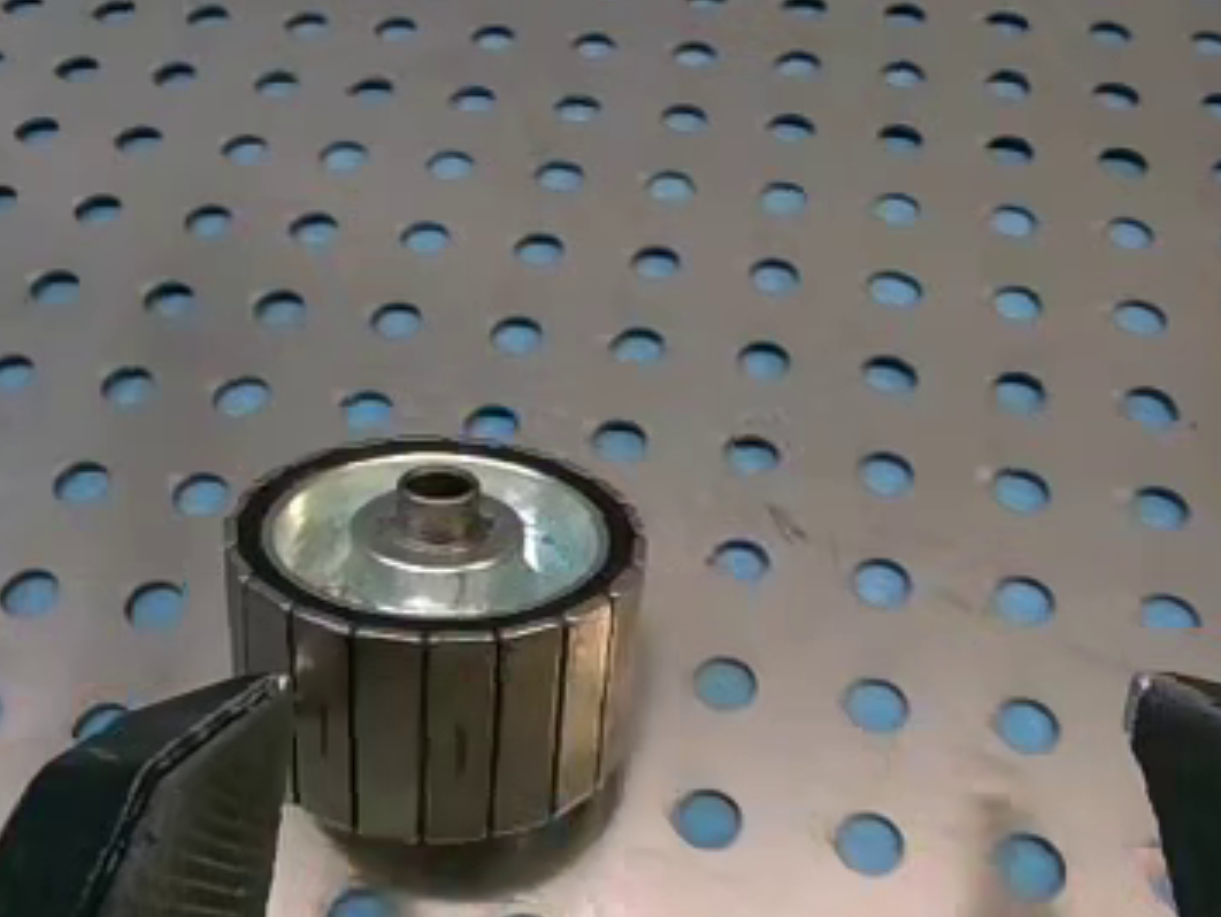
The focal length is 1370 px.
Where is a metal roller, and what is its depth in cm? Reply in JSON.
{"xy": [443, 587], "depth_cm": 12.2}
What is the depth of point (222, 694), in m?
0.095
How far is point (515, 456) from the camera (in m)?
0.134
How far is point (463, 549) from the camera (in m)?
0.126
